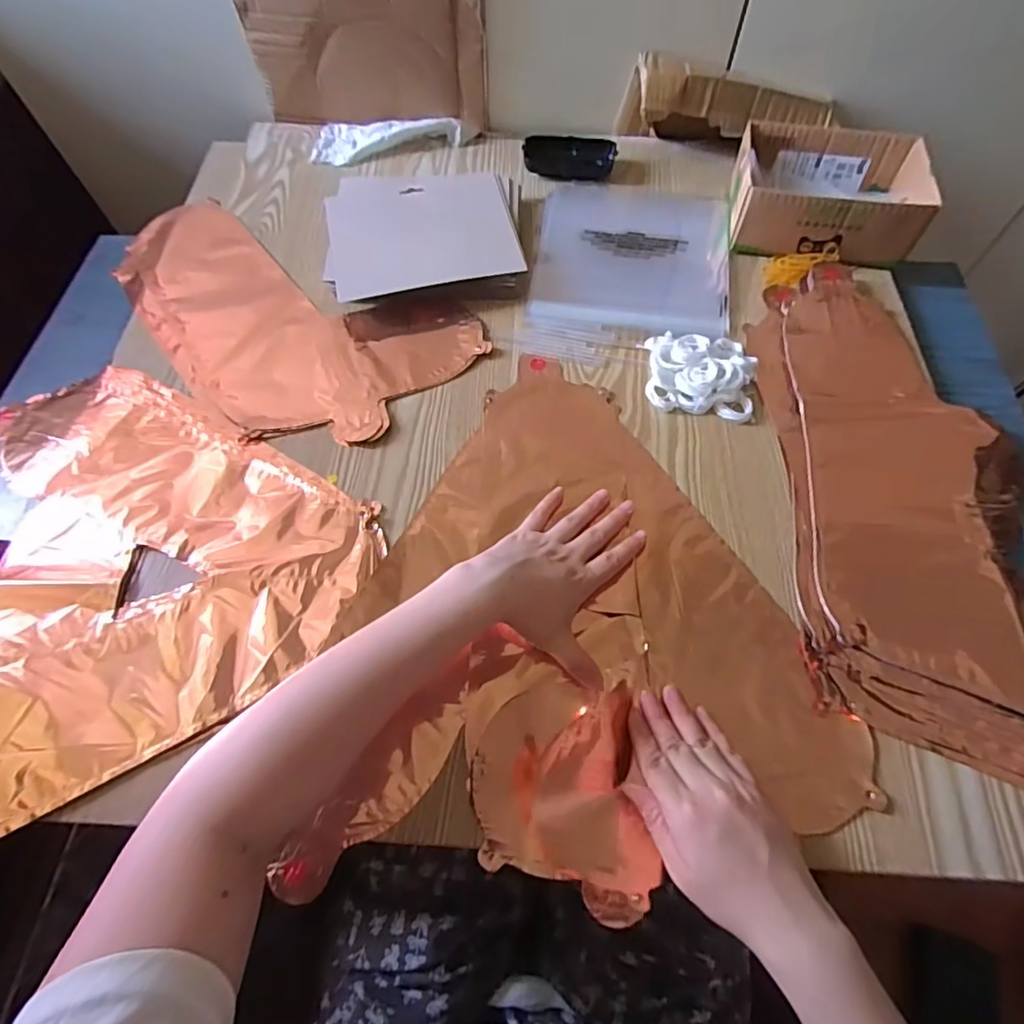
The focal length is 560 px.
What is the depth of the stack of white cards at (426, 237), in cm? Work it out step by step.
Edges: (324, 268), (517, 233)
Real size ≈ 21.3 cm
Apparent size = √((517 - 324)² + (268 - 233)²) = 196 px
Depth = focal length · real size / apparent size = 560 · 21.3 / 196 = 60.9 cm
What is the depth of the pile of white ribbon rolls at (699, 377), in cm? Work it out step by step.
Edges: (649, 375), (755, 375)
Real size ≈ 10.0 cm
Apparent size = 755 - 649 = 106 px
Depth = focal length · real size / apparent size = 560 · 10.0 / 106 = 52.8 cm
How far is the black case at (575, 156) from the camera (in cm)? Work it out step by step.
Edges: (522, 150), (617, 154)
Real size ≈ 11.5 cm
Apparent size = √((617 - 522)² + (154 - 150)²) = 95 px
Depth = focal length · real size / apparent size = 560 · 11.5 / 95 = 67.8 cm
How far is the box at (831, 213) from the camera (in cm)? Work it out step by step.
Edges: (731, 185), (941, 204)
Real size ≈ 22.6 cm
Apparent size = √((941 - 731)² + (204 - 185)²) = 211 px
Depth = focal length · real size / apparent size = 560 · 22.6 / 211 = 60.0 cm
